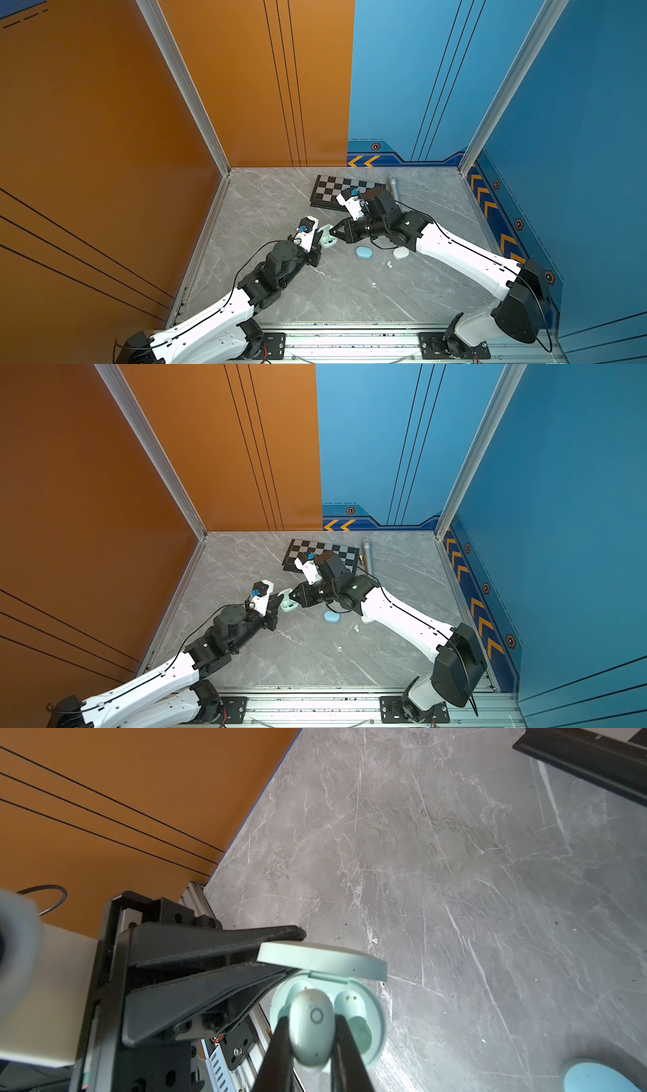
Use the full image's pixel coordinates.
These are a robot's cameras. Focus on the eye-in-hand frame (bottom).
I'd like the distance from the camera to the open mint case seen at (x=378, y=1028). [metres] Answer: Approximately 0.114 m
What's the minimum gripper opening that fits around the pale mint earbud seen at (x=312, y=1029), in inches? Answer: Approximately 0.6 in
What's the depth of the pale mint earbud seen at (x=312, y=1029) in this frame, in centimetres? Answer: Approximately 7.7 cm
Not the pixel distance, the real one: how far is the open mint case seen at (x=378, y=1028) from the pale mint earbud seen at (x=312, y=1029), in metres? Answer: Approximately 0.051 m
